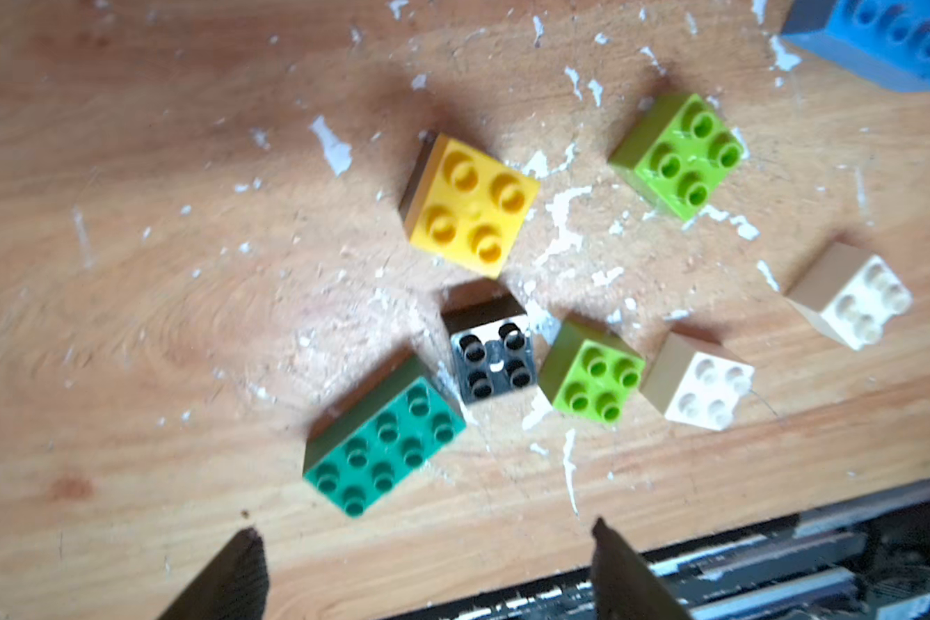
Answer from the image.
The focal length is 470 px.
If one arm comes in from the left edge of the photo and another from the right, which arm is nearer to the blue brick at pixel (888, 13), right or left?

right

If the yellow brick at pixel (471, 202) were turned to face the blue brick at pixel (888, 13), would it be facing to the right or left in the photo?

right

